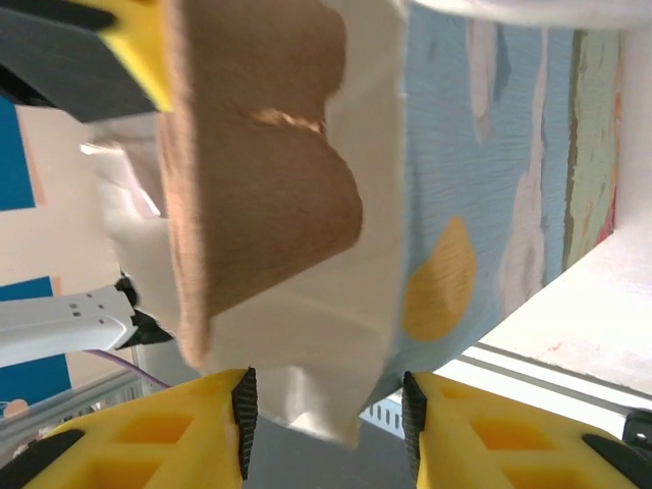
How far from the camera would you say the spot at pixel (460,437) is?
2.4 in.
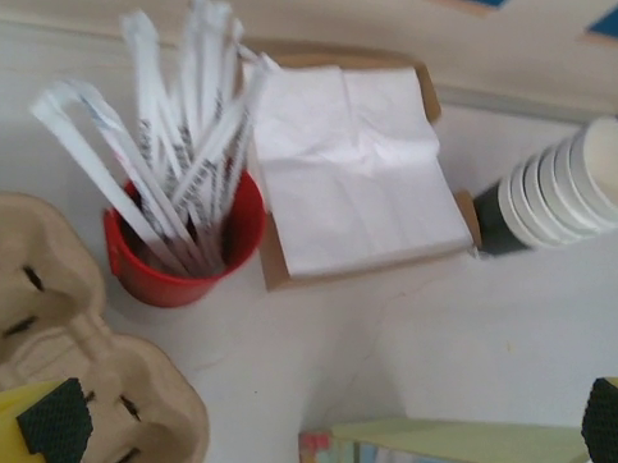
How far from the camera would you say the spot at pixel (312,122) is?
18.5 in.
